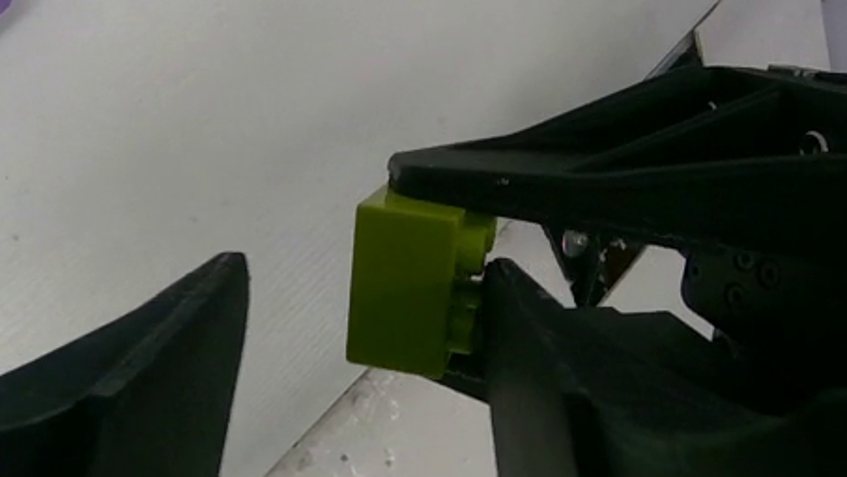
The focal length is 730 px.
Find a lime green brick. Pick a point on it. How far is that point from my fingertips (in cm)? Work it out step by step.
Where the fingertips would meet: pixel (359, 271), depth ≈ 14.9 cm
Lime green brick: pixel (421, 251), depth ≈ 13.3 cm
Forward = object depth - fingertip depth = 13.3 - 14.9 = -1.6 cm
Right of the fingertips ≈ 1.2 cm
Down from the fingertips ≈ -0.5 cm
Straight-line distance = sqrt(forward^2 + right^2 + down^2) = sqrt((-1.6)^2 + 1.2^2 + (-0.5)^2) = 2.1 cm
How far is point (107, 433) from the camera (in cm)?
7.4
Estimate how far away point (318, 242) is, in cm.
39.2
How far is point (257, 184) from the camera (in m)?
0.362
